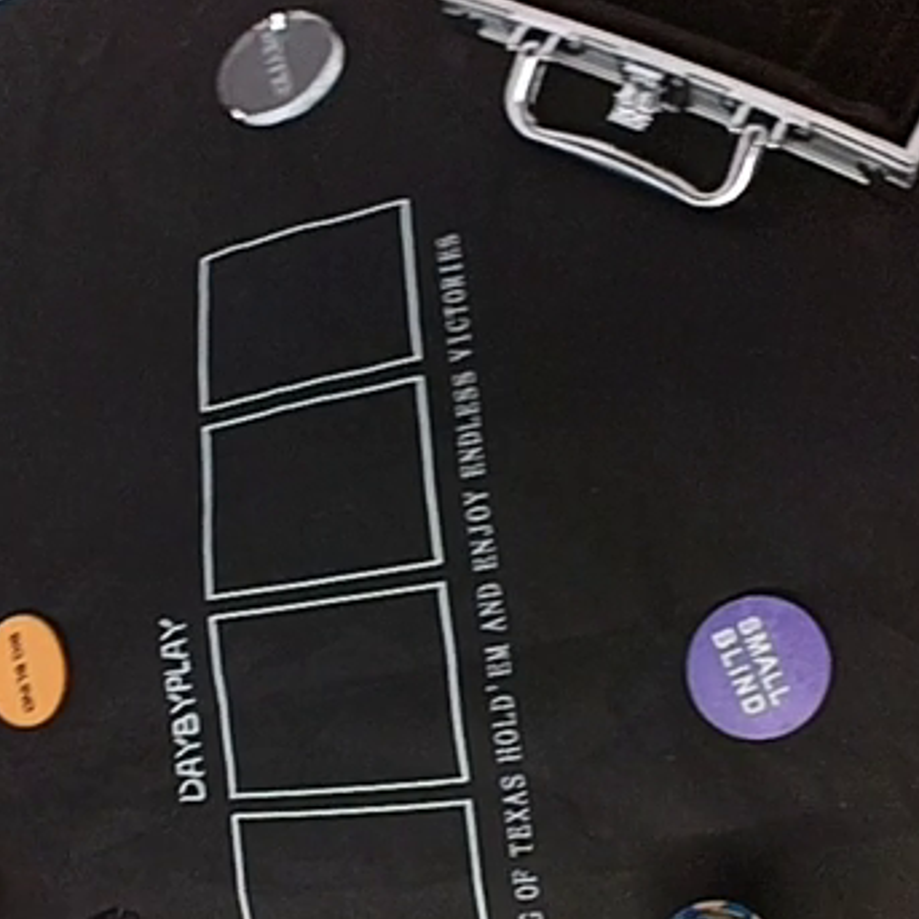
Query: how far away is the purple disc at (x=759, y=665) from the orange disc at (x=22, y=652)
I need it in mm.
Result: ~302 mm
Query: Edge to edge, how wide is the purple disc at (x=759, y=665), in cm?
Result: ~4.7 cm
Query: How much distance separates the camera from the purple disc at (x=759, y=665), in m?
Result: ~0.286 m
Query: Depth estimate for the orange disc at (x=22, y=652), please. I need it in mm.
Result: ~352 mm
